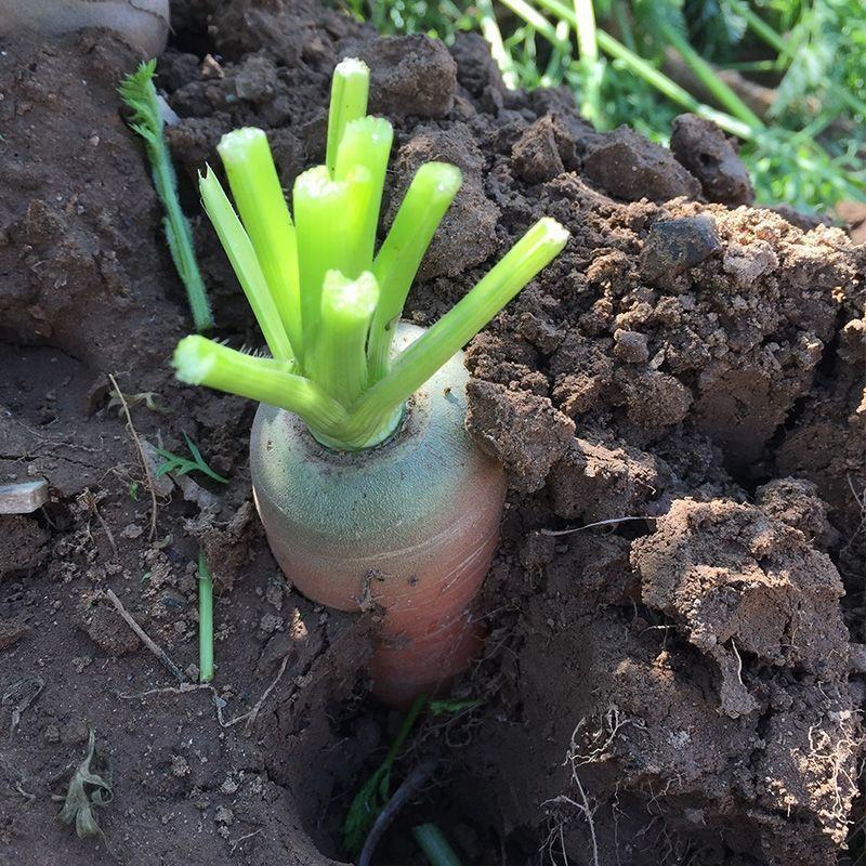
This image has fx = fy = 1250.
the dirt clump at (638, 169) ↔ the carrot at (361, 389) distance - 10.7 cm.
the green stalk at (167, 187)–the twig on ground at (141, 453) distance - 7.0 cm.
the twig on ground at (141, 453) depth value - 29.9 cm.
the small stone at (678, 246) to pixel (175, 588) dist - 14.1 cm.
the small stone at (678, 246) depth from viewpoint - 29.0 cm.
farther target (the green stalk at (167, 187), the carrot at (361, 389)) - The green stalk.
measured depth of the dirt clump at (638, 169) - 31.3 cm.
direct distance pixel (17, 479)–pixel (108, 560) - 2.8 cm.
